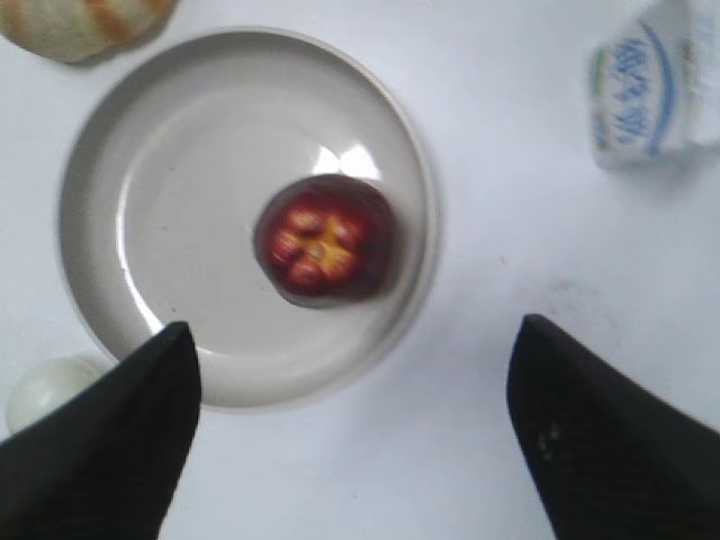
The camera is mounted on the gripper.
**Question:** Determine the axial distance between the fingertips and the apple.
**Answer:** 13.7 centimeters.

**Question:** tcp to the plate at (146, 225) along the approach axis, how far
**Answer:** About 19.9 centimeters along the axis.

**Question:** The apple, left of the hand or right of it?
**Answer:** Hmm, left.

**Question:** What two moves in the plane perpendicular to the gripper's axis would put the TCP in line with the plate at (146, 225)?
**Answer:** Shift 11.7 centimeters to the left and 4.6 centimeters down.

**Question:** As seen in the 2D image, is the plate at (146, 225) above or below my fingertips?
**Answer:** The plate at (146, 225) appears above the fingertips in the 2D image.

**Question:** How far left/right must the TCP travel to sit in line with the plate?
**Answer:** Looks like 11.7 centimeters to the left.

